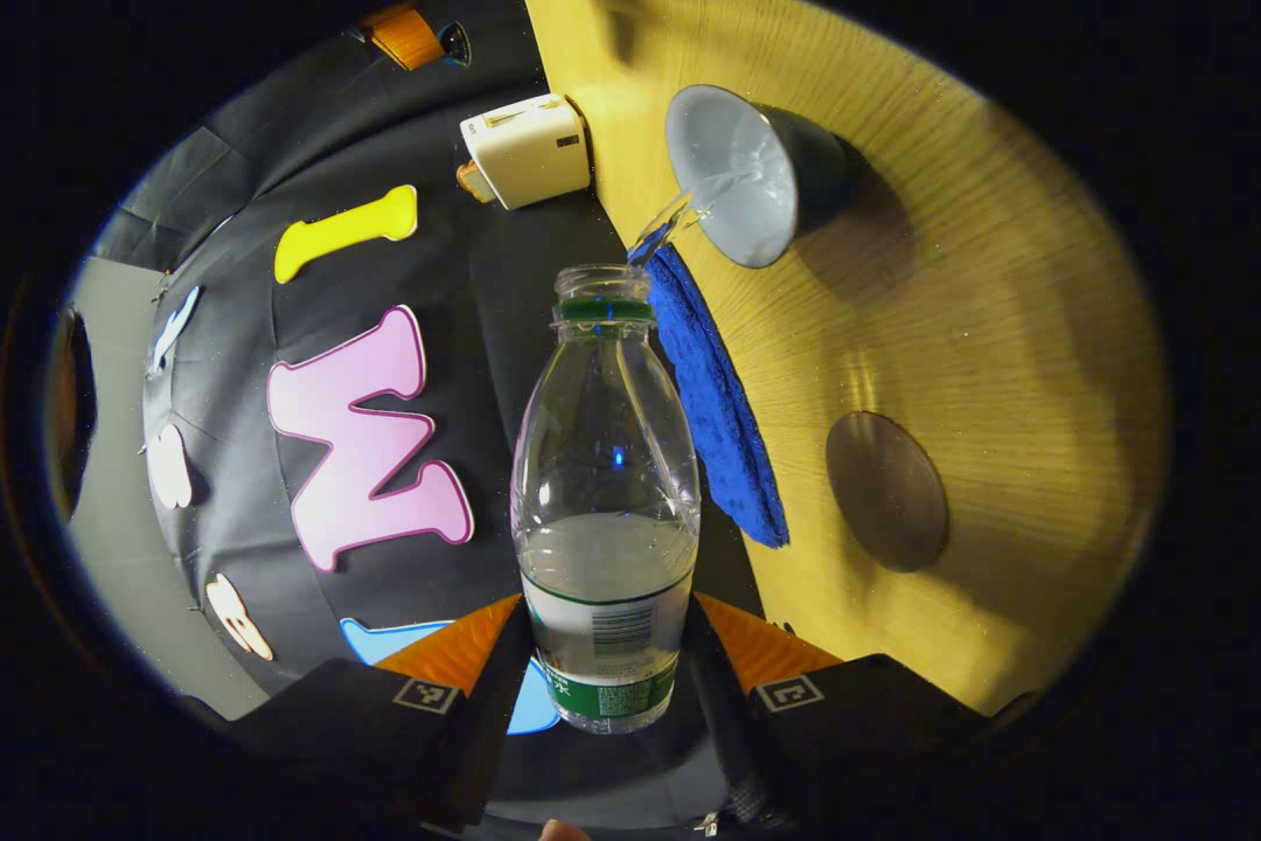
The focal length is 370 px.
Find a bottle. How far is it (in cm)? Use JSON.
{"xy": [607, 492], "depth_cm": 9.6}
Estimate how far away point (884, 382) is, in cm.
10.9
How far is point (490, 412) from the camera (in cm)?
42.2
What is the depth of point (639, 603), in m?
0.096
